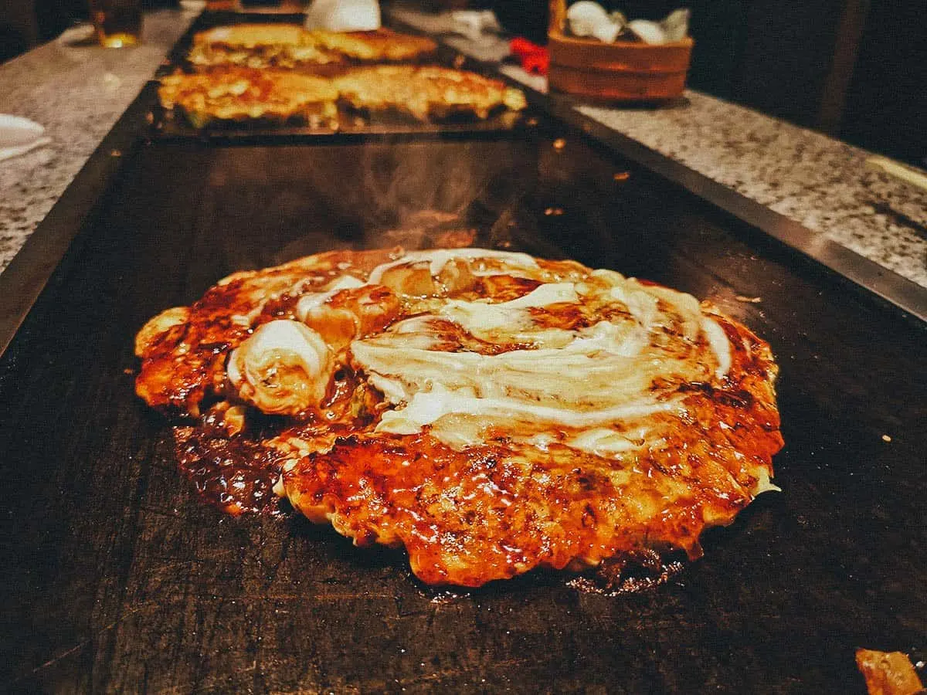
Measure the okonomiyaki pancake @ <470, 406> for me, longest side.
a. 4.4 cm b. 12.5 cm c. 21.0 cm d. 7.4 cm
c
Give me the depth of the okonomiyaki pancake @ <470, 406>.
a. 23.8 cm b. 44.6 cm c. 83.6 cm d. 156.5 cm
a
